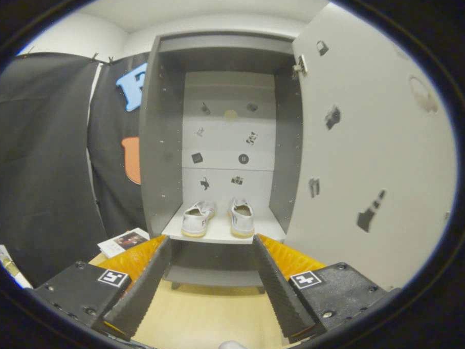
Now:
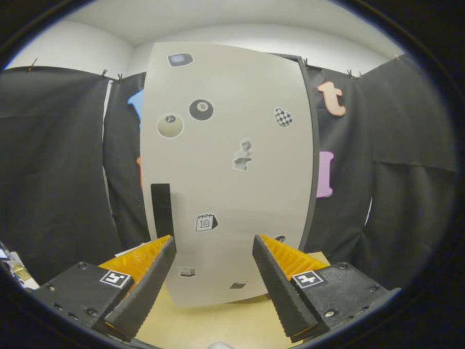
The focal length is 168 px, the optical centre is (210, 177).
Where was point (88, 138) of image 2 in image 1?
[74, 120]
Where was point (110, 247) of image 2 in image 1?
[94, 235]
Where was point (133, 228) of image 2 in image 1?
[117, 214]
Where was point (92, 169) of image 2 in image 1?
[76, 153]
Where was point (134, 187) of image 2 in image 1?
[117, 170]
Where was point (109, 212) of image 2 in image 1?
[93, 198]
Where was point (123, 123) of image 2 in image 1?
[110, 105]
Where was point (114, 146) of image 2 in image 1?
[99, 128]
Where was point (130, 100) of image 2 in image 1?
[118, 82]
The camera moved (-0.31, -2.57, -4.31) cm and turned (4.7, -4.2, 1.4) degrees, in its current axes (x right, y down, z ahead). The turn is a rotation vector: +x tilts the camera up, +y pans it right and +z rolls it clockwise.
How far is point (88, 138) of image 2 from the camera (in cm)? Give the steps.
In image 1: (74, 120)
Lens distortion: too large to triangulate
Depth by eye ≈ 85.5 cm
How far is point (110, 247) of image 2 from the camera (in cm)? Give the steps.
In image 1: (94, 235)
Lens distortion: too large to triangulate
Depth by eye ≈ 89.9 cm
